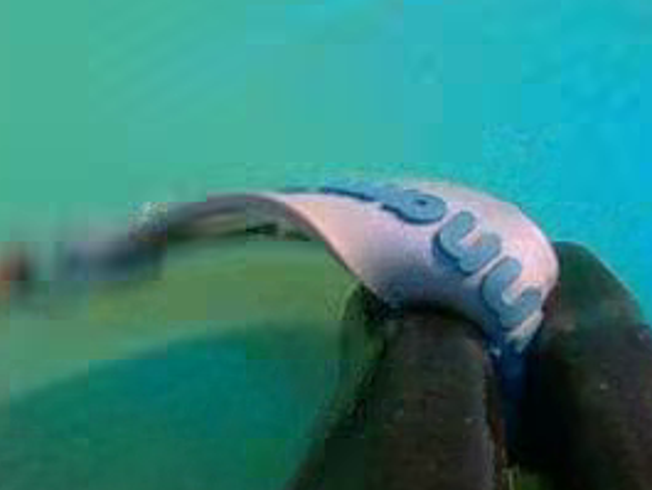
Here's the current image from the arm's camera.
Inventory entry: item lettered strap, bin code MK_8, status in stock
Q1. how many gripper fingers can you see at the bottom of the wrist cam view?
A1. There are two gripper fingers in view.

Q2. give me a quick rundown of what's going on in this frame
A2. A gripper is holding one end of a curved strap with raised lettering on it. The strap's far end stretches off to the left and goes blurry. The background is smooth and out of focus.

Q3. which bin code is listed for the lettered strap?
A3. MK_8

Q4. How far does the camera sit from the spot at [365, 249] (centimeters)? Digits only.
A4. 8.6

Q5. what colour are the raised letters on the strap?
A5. The raised letters are blue.

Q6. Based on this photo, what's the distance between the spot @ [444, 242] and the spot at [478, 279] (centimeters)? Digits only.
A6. 0.5

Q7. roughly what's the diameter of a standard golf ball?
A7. About 43 mm

